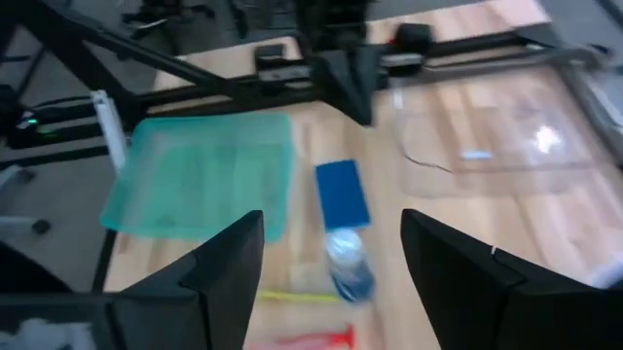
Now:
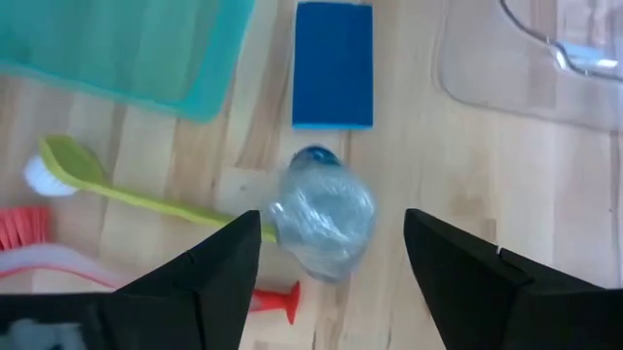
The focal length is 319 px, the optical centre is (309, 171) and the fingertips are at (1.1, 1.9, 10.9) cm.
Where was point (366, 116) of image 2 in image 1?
[366, 216]
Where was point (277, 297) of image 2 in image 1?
[340, 337]
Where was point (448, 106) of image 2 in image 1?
[410, 200]
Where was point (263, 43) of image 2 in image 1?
[300, 189]
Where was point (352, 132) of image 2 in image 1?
[360, 231]
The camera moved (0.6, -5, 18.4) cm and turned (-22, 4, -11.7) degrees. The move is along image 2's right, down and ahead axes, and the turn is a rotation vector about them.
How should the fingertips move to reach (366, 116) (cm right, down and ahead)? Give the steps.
In image 1: (366, 216)
Lens distortion: small
Corrected for the turn = (366, 216) rotated by (22, -4, 11.7) degrees = (346, 101)
Disparity in x = 346 - 366 = -20 px
Pixels from centre = 346 - 309 = 37 px
Depth = (focal length * move right - pixels from centre * move ahead) / disparity = (319 * 0.6 - 37 * 18.4) / (-20) = (191.4 - 680.8) / (-20) = -489.4 / (-20) = 24.5 cm
Right of the camera = (x - centre x) * depth / focal length = (366 - 309) * 24.5 / 319 = 4.4 cm
Down from the camera = (y - centre y) * depth / focal length = (116 - 171) * 24.5 / 319 = -4.2 cm
Offset = (right, down, depth) - fingertips = (4.4, -4.2, 24.5) - (1.1, 1.9, 10.9) = (3.3, -6.1, 13.6) cm
Between the fingers? no
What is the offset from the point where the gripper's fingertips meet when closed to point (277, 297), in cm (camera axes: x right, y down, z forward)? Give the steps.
In image 1: (340, 337)
Lens distortion: small
Corrected for the turn = (340, 337) rotated by (22, -4, 11.7) degrees = (297, 203)
Disparity in y = 203 - 297 = -94 px
Pixels from centre = 203 - 171 = 32 px
Depth = (focal length * move down - pixels from centre * move ahead) / disparity = (319 * (-5) - 32 * 18.4) / (-94) = (-1595 - 588.8) / (-94) = -2183.8 / (-94) = 23.2 cm
Right of the camera = (x - centre x) * depth / focal length = (277 - 309) * 23.2 / 319 = -2.3 cm
Down from the camera = (y - centre y) * depth / focal length = (297 - 171) * 23.2 / 319 = 9.2 cm
Offset = (right, down, depth) - fingertips = (-2.3, 9.2, 23.2) - (1.1, 1.9, 10.9) = (-3.4, 7.3, 12.3) cm
Between the fingers? no
